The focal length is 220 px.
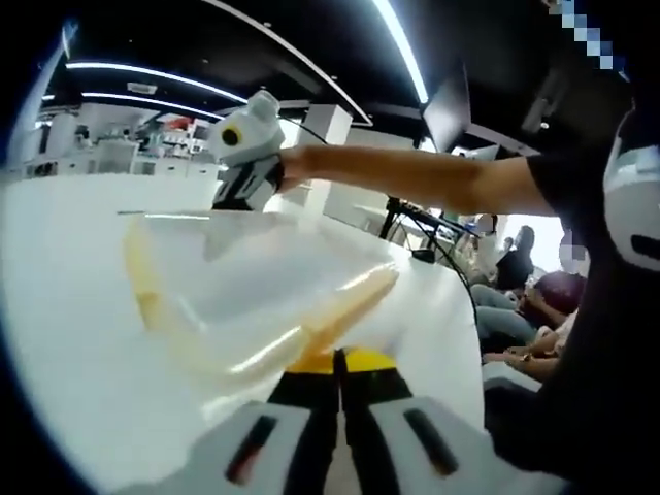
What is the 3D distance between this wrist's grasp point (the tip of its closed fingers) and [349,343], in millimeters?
76

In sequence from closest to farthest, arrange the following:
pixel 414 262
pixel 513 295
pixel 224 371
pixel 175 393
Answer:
pixel 175 393 < pixel 224 371 < pixel 414 262 < pixel 513 295

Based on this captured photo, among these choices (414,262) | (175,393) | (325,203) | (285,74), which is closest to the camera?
(175,393)

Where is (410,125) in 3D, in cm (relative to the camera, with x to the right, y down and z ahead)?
(172.9, -275.2, 413.7)

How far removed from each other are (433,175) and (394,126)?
16.944ft

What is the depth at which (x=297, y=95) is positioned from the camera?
3.796 m

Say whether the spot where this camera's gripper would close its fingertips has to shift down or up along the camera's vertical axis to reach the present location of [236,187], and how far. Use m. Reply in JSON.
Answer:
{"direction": "up", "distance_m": 0.119}

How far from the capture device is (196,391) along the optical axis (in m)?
0.089

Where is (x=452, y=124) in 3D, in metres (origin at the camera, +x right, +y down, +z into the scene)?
(0.565, -0.589, 0.807)

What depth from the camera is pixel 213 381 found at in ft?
0.333

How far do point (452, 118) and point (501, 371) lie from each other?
3.251 feet

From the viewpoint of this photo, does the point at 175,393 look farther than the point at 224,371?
No

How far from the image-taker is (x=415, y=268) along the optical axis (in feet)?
1.718

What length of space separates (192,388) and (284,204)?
81.8 centimetres

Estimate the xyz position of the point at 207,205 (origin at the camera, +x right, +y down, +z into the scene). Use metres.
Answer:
(-0.328, -0.107, 0.487)

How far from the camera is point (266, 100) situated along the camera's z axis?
0.205 metres

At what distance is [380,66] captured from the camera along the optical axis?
2256 mm

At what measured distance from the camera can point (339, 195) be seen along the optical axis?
4.967 metres

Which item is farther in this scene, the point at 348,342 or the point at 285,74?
the point at 285,74

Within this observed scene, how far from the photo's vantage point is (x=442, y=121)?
2.368 feet

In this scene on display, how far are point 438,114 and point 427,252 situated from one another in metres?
0.543

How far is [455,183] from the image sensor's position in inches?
10.68

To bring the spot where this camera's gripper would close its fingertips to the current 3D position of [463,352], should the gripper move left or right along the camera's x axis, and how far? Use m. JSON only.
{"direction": "right", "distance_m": 0.163}

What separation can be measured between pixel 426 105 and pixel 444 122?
231mm

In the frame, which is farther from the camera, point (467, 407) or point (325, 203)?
point (325, 203)

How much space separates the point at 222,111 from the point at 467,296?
7026 millimetres

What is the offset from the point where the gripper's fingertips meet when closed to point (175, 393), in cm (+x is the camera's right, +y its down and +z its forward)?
(-9.1, 3.6, -4.5)
